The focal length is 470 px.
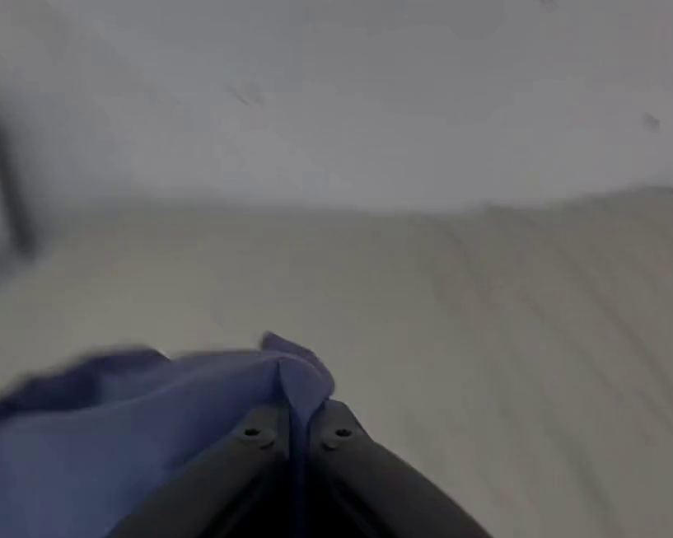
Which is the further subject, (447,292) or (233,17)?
(233,17)

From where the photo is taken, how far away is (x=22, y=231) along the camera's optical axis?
3.513 feet

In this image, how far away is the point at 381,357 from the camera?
591 millimetres

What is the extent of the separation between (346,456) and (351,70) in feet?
3.002

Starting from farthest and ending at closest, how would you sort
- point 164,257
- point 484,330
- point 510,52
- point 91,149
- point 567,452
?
point 91,149 > point 510,52 > point 164,257 > point 484,330 > point 567,452

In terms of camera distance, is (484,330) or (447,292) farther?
(447,292)

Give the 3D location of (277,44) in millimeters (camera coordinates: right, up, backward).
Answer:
(-116, 449, -857)

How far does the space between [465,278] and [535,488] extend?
0.387m

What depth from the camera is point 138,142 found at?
954 millimetres

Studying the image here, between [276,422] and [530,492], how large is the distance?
421 millimetres

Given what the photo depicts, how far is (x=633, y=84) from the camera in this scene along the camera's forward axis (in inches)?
35.96

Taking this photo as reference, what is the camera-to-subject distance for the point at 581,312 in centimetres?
64.7

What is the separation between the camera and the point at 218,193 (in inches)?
40.31

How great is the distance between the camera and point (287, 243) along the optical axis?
2.791 feet

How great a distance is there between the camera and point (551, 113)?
950 mm

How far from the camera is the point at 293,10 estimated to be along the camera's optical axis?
2.694 ft

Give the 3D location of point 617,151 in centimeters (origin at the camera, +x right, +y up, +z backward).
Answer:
(69.9, 26.5, -100.2)

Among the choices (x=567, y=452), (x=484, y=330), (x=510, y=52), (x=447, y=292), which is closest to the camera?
(x=567, y=452)

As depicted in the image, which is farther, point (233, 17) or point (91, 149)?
point (91, 149)

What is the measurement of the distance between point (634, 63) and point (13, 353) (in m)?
1.348

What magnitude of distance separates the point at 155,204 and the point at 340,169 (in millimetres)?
433

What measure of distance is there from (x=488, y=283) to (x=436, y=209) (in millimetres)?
364

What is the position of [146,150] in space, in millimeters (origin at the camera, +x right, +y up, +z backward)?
(-427, 259, -966)
